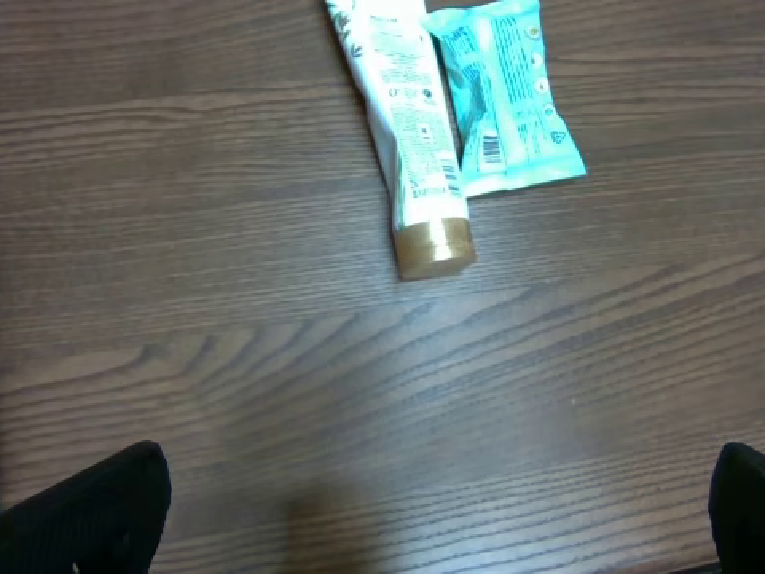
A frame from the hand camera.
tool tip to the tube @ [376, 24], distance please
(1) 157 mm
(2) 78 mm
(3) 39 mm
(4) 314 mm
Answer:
4
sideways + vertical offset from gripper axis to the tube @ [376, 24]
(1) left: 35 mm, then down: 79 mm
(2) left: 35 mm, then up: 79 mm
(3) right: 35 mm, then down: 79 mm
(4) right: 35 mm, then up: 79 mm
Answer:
2
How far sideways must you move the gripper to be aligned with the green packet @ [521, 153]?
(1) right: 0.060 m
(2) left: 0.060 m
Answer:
1
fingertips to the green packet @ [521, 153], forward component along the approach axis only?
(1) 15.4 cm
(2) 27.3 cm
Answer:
2
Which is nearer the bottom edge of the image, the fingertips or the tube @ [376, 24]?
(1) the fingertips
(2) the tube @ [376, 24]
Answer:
1
